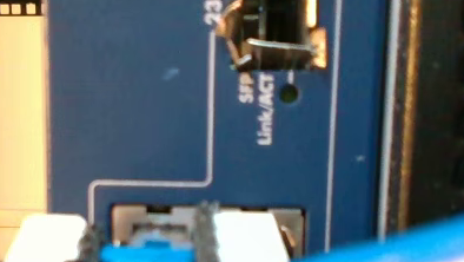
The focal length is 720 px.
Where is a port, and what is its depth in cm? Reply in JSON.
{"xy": [270, 27], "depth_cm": 9.1}
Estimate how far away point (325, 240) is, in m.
0.096
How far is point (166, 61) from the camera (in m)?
0.093
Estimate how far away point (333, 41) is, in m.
0.091
